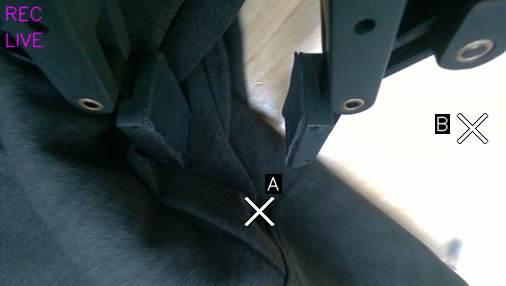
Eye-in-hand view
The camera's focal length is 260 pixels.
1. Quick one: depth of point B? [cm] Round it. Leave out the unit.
13
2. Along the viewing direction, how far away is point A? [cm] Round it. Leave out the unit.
12
